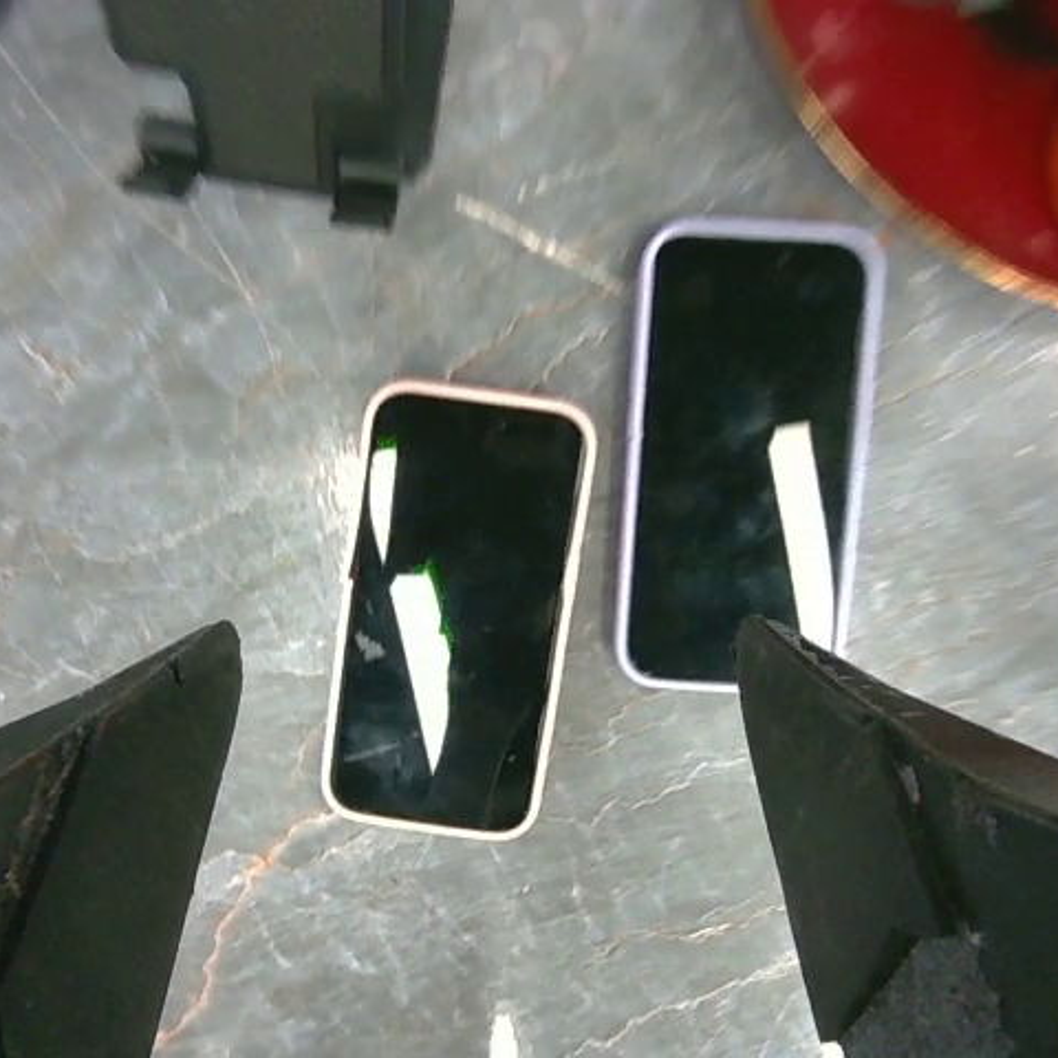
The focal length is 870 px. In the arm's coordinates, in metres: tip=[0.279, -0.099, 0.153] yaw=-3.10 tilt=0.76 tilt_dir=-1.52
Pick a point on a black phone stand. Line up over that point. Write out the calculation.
Black phone stand: at (316, 93)
Where the gripper would land: (497, 542)
Error right in the image: about -0.042 m
Error up in the image: about 0.116 m
Image right, in the arm's axes = (cos(yaw), sin(yaw)) = (cos(-3.10), sin(-3.10)) = (-0.999, -0.042)
Image up, in the arm's axes = (-sin(yaw), cos(yaw)) = (0.042, -0.999)
Move = error right * image right + error up * image up = -0.042 * (-0.999, -0.042) + 0.116 * (0.042, -0.999) = (0.047, -0.114) m
Target = tip + move = (0.279, -0.099) + (0.047, -0.114) = (0.326, -0.213) m
Length of the move = sqrt(0.047^2 + (-0.114)^2) = 0.123 m
Lined up to begin with (within 0.02 m)? 0.123 >= 0.02, so no
